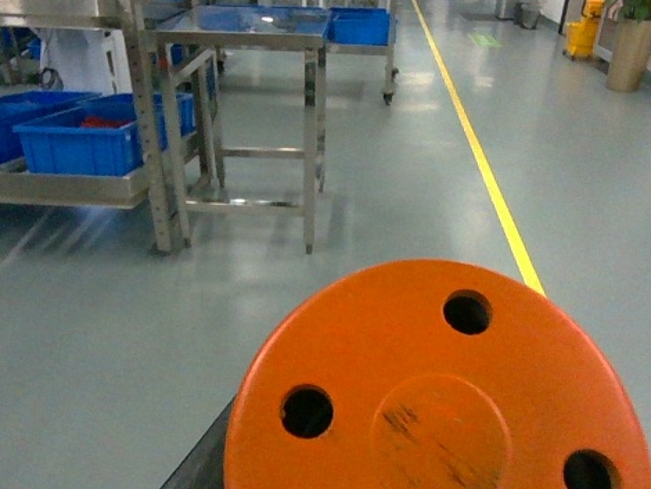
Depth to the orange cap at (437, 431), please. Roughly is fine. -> 0.07m
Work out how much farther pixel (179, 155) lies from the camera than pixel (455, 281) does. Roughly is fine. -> 1.90m
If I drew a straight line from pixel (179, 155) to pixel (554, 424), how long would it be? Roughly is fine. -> 2.00m
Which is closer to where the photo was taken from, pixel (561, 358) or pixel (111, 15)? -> pixel (561, 358)
